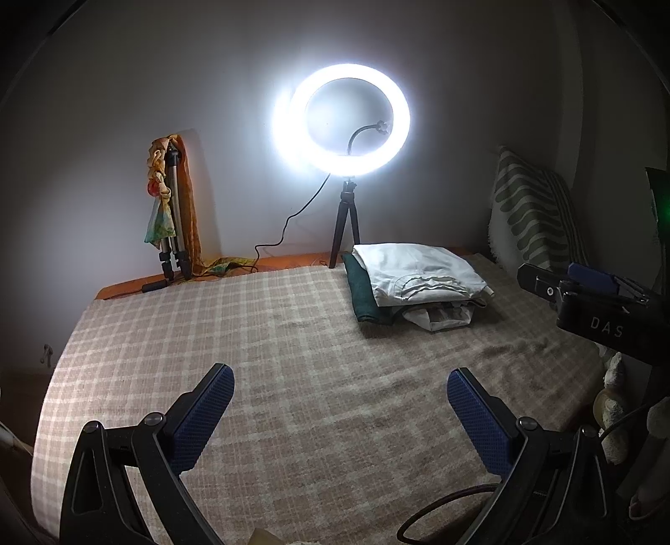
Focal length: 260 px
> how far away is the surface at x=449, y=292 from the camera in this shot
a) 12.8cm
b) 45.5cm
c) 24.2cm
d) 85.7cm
b
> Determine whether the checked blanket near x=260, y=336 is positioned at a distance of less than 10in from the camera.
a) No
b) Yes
a
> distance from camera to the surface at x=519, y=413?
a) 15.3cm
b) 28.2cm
b
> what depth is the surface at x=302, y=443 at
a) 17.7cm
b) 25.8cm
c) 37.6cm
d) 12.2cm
b
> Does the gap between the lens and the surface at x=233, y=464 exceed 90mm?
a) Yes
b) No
a
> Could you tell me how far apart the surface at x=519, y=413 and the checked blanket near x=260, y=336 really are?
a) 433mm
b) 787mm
a
